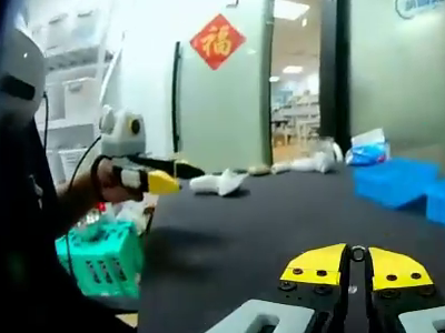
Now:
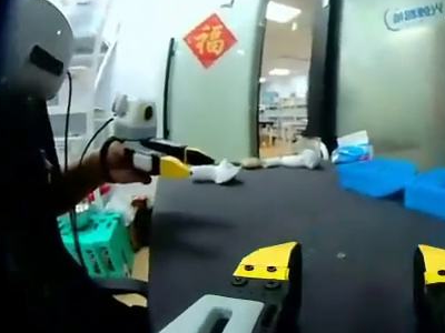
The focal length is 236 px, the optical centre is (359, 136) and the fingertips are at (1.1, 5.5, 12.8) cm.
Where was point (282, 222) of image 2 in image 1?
[290, 236]
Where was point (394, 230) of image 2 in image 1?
[414, 245]
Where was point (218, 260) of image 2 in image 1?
[216, 280]
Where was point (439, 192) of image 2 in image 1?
out of view
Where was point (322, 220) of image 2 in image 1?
[334, 233]
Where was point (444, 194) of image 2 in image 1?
out of view
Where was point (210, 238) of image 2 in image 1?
[211, 254]
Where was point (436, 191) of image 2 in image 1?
out of view
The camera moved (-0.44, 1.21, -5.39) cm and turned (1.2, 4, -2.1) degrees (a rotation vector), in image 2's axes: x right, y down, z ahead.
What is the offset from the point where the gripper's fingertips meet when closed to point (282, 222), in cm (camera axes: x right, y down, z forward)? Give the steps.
Match in image 1: (290, 236)
Lens distortion: too large to triangulate
Estimated depth ≈ 33.1 cm
Right of the camera ≈ -11.8 cm
Down from the camera ≈ 13.3 cm
Offset = (right, down, depth) - fingertips = (-11.8, 13.3, 33.1) - (1.1, 5.5, 12.8) = (-12.9, 7.8, 20.3) cm
If I closed now, would that point be between the fingertips? no
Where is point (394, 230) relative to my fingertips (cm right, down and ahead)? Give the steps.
Match in image 1: (414, 245)
Lens distortion: too large to triangulate
Estimated depth ≈ 32.5 cm
Right of the camera ≈ 5.2 cm
Down from the camera ≈ 13.9 cm
Offset = (right, down, depth) - fingertips = (5.2, 13.9, 32.5) - (1.1, 5.5, 12.8) = (4.1, 8.4, 19.7) cm
If I closed now, would that point be between the fingertips? no
